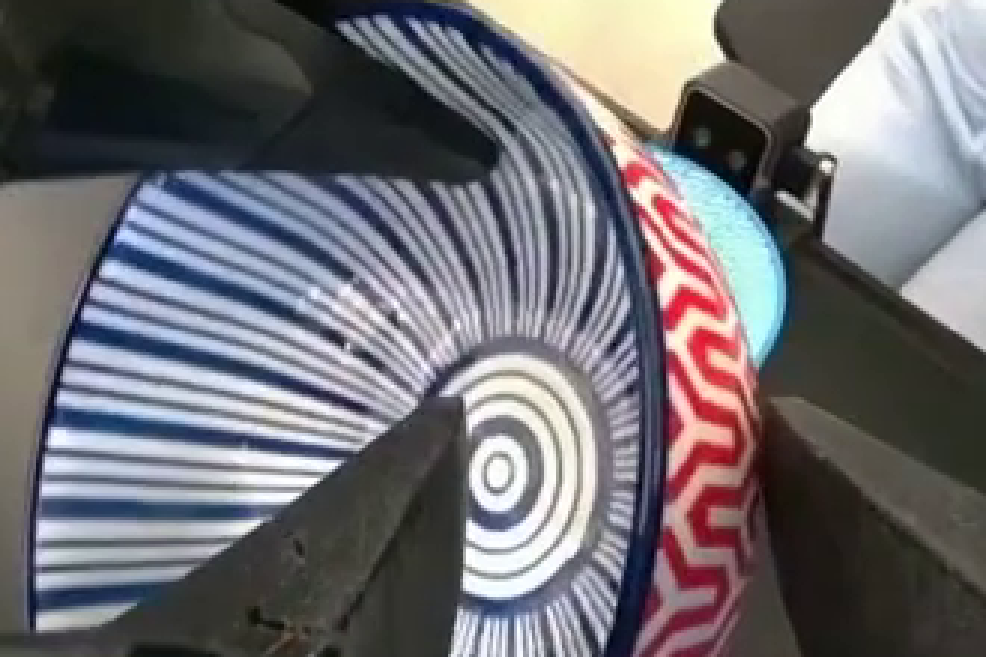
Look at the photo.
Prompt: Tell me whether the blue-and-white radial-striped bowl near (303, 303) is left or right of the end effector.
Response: Left

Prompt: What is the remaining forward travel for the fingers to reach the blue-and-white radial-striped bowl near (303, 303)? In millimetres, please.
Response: 60 millimeters

